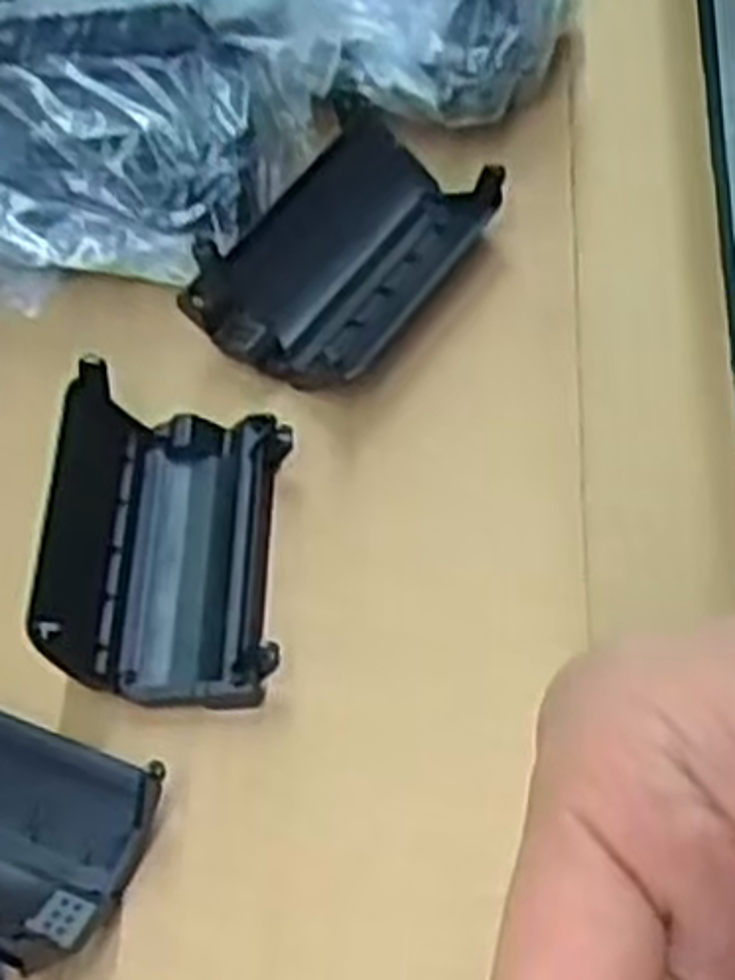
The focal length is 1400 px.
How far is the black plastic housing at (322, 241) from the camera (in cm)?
33.3
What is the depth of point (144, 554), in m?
0.28
